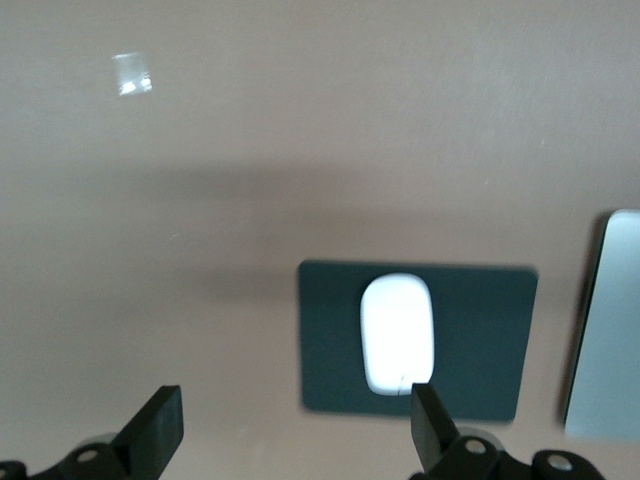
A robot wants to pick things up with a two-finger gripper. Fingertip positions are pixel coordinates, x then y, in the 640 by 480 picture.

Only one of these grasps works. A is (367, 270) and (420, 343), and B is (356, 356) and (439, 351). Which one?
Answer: B

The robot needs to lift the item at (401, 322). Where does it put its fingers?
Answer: [[351, 334], [443, 331]]

